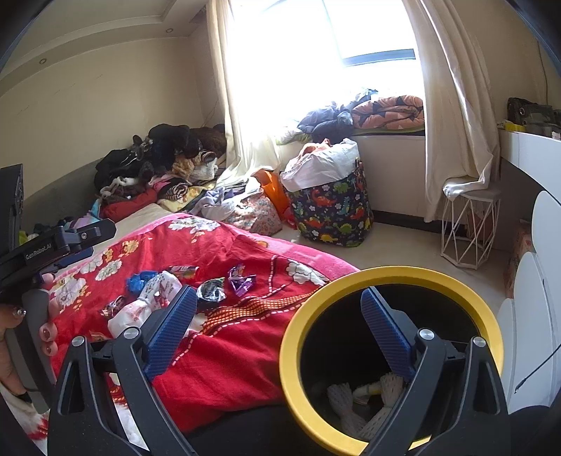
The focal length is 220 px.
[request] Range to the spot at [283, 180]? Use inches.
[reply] The z-distance from the camera to the spot at [283, 180] is 51.7 in.
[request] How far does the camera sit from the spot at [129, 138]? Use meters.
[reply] From the viewpoint of this photo, the spot at [129, 138] is 1.946 m away.
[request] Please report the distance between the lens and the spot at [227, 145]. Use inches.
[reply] The distance between the lens and the spot at [227, 145] is 75.0 in.
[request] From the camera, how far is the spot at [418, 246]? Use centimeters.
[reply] The distance between the lens and the spot at [418, 246] is 124.0 cm.
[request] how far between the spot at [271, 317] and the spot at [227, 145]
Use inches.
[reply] The spot at [271, 317] and the spot at [227, 145] are 75.8 in apart.
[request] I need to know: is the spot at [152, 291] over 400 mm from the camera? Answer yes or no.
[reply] no
